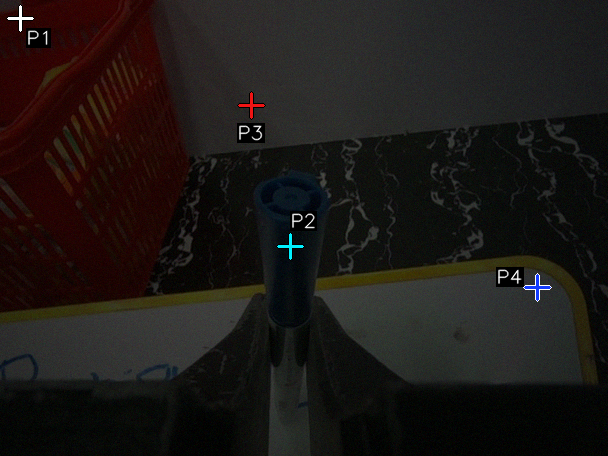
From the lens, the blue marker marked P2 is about 8.4 cm away.
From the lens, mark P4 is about 19.2 cm away.
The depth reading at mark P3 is 61.0 cm.
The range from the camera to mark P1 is 52.5 cm.
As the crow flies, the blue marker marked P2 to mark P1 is 60.0 cm.
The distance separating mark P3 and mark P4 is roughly 48.8 cm.
